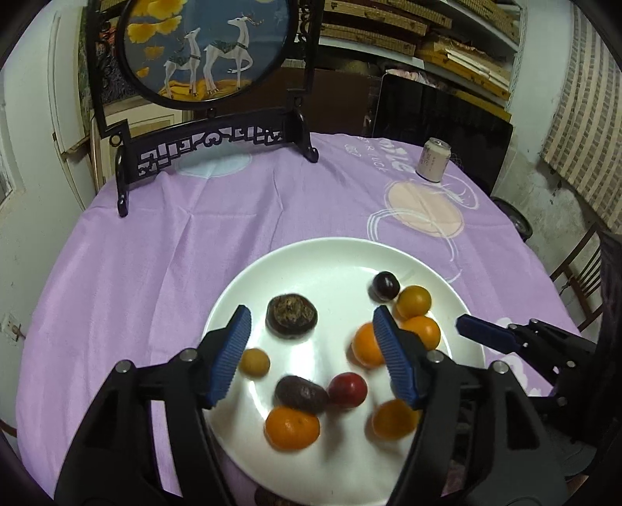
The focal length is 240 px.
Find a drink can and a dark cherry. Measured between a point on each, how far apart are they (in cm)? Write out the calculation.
Drink can: at (437, 151), depth ≈ 42.8 cm
Dark cherry: at (385, 285), depth ≈ 22.5 cm
Difference across the image ≈ 30.9 cm
Depth difference = 42.8 - 22.5 = 20.3 cm
Distance = sqrt(difference across the image^2 + depth difference^2) = sqrt(30.9^2 + 20.3^2) = 37.0 cm
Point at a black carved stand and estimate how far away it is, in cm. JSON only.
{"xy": [143, 155], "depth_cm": 32.0}
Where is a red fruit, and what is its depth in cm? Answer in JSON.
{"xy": [346, 389], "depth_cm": 14.9}
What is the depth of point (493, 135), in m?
1.03
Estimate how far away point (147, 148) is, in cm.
31.7
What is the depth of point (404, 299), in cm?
21.4
